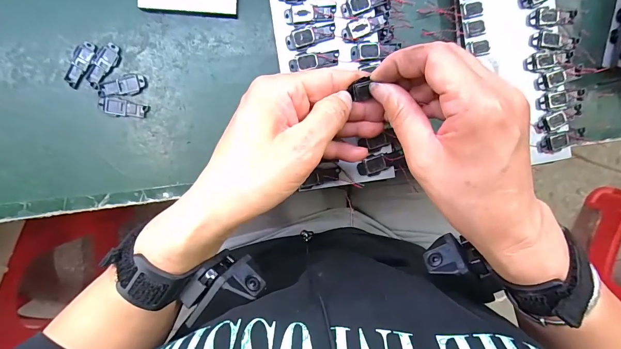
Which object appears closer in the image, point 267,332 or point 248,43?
point 267,332

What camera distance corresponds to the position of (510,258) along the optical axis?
0.20 metres

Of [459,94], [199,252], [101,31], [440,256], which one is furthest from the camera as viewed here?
[101,31]

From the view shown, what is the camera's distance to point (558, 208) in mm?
1058

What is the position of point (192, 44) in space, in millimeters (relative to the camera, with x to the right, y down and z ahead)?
(-101, -112, 279)

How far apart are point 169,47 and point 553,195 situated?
1158 mm

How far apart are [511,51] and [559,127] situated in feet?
0.26

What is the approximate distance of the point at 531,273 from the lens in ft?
0.64

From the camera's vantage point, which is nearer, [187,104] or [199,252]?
[199,252]

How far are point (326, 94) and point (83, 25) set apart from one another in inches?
8.82

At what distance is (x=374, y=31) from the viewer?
10.17 inches

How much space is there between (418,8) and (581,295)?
24.5cm

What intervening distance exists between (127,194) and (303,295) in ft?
0.60

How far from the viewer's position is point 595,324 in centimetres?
23.1

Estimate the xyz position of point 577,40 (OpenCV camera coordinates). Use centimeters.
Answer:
(22.7, -11.4, 27.6)

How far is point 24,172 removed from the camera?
280 millimetres

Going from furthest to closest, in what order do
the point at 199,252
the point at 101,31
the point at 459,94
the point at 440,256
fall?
the point at 101,31
the point at 440,256
the point at 199,252
the point at 459,94

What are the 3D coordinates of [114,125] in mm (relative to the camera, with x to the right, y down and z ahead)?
(-169, -42, 280)

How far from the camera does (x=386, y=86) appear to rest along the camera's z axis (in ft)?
0.69

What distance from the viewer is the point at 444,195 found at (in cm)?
19.0

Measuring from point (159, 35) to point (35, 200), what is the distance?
180mm

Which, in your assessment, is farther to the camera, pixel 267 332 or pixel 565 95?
pixel 565 95

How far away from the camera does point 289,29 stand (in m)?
0.26
